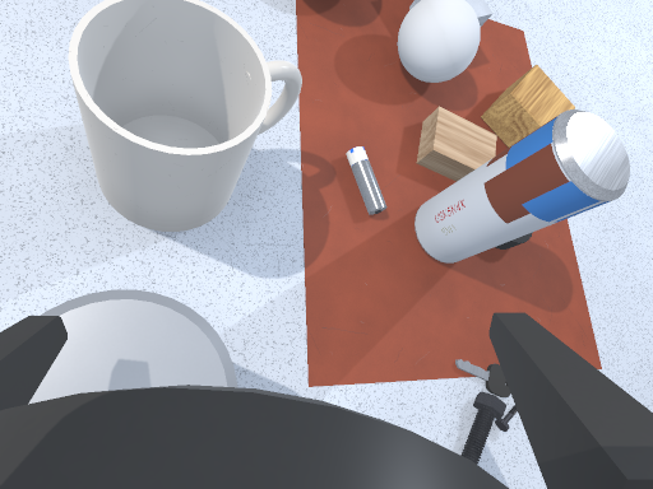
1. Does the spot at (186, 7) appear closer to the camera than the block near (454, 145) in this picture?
yep
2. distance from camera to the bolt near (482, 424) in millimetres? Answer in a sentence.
The bolt near (482, 424) sits about 281 mm away.
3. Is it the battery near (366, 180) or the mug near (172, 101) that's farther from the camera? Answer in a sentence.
It's the battery.
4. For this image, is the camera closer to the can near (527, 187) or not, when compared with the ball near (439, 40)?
yep
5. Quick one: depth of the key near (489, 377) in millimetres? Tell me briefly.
Close to 306 mm.
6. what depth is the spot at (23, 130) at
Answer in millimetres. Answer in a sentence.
It's 241 mm away.
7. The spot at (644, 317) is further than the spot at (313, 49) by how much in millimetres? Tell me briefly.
57 mm more distance.
